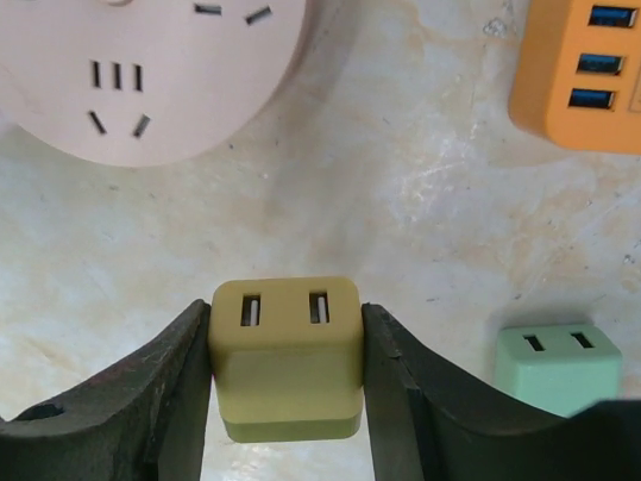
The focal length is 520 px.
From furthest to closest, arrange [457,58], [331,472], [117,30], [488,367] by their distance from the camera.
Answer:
[331,472] → [488,367] → [457,58] → [117,30]

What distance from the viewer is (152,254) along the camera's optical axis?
0.202 m

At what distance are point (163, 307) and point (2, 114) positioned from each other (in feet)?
0.301

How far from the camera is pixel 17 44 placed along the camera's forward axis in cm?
14.6

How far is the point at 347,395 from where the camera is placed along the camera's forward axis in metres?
0.134

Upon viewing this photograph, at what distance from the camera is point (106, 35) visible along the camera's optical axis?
144mm

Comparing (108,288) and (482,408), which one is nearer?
(482,408)

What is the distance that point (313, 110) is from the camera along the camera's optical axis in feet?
0.590

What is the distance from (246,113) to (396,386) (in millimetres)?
94

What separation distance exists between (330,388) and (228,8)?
0.106 meters

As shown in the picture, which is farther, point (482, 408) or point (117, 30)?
point (117, 30)

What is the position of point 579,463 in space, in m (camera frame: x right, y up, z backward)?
(0.021, -0.018, -0.041)

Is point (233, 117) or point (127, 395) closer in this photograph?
point (127, 395)

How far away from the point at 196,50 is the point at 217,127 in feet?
0.074

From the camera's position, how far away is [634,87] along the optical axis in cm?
14.6

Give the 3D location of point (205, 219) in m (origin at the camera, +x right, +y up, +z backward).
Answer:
(-0.044, 0.008, -0.196)

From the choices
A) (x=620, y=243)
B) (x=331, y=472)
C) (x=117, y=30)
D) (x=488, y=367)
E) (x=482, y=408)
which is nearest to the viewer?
(x=482, y=408)

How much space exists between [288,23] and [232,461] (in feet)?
0.638

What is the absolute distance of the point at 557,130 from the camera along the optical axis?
0.151 metres

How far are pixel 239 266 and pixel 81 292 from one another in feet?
0.223

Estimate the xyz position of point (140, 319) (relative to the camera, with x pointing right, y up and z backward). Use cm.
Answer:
(-7.5, -3.3, -21.3)

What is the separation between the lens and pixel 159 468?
0.268 feet

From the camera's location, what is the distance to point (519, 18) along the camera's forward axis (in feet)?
0.550
